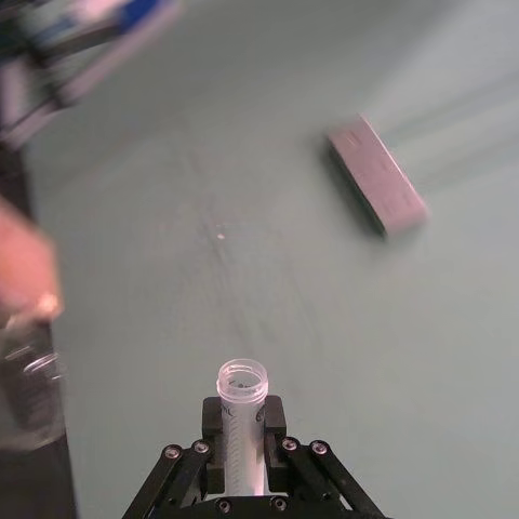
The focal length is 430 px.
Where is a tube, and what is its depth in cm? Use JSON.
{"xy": [241, 427], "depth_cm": 14.7}
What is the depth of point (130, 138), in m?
1.026
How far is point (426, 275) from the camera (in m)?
0.757
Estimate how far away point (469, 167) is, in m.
0.815
